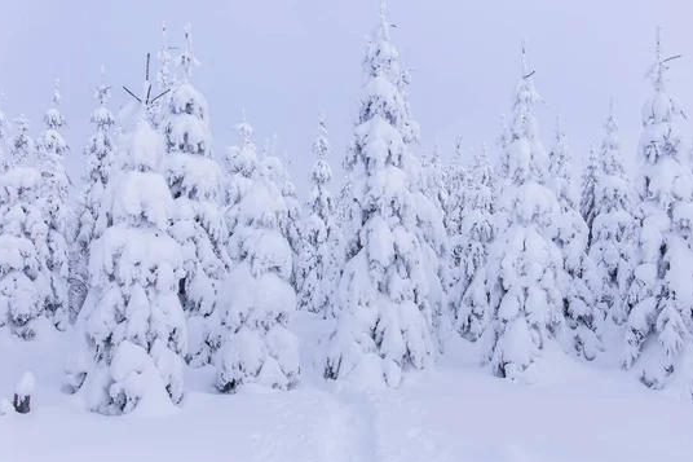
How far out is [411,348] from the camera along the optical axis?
18.5 m

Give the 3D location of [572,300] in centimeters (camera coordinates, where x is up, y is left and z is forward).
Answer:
(-347, -1123, 2544)

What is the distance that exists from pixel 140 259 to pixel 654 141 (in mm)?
17664

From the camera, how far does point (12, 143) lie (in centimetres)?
2966

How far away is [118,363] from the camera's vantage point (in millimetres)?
13672

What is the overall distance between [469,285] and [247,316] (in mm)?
17908

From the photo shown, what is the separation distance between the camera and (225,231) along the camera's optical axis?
23856 mm

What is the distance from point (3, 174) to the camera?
29.1 metres

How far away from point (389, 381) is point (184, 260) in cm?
906

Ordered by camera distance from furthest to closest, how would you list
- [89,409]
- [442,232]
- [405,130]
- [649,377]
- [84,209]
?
1. [84,209]
2. [442,232]
3. [405,130]
4. [649,377]
5. [89,409]

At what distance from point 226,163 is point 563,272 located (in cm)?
1779

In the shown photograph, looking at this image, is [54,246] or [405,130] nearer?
[405,130]

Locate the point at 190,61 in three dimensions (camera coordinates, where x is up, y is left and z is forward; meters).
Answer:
(6.84, 6.29, 21.04)

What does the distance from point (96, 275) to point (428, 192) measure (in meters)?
19.3

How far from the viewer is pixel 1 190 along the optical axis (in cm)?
2747

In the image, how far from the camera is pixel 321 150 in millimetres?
37209

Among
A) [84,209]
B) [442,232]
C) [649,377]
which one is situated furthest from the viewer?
[84,209]

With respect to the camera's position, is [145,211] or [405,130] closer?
[145,211]

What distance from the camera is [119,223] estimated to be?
1486 cm

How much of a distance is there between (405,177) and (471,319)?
14.9 meters

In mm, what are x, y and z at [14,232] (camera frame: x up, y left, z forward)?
(-71, 17208, 27051)

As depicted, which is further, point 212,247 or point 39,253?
point 39,253

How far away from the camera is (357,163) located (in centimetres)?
2033
